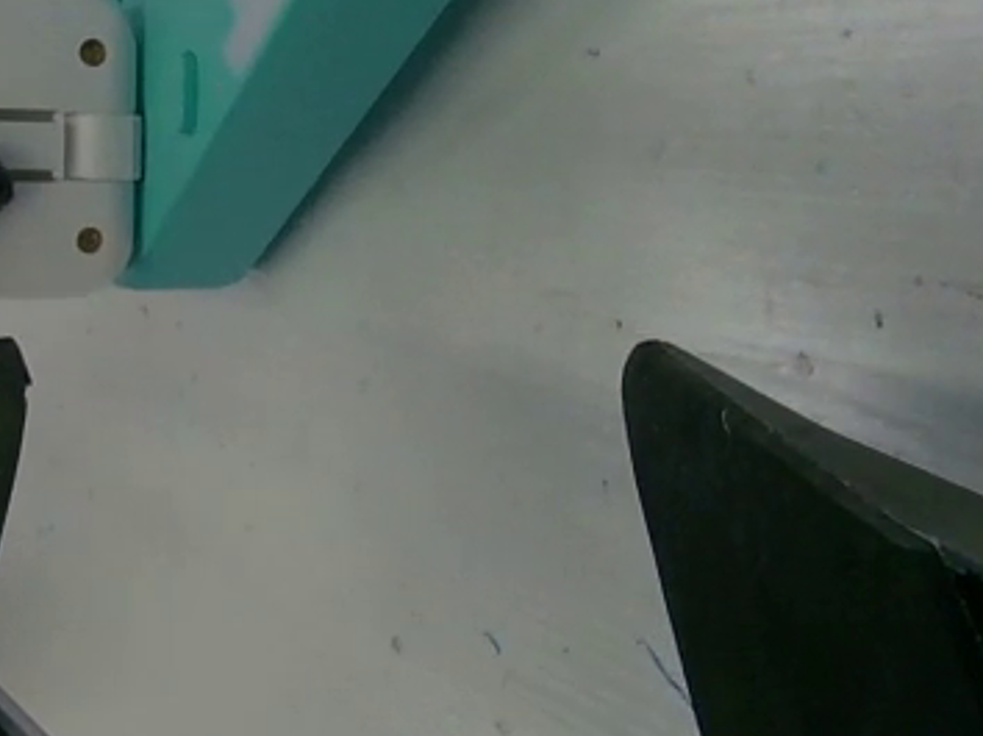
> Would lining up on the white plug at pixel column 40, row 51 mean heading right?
no
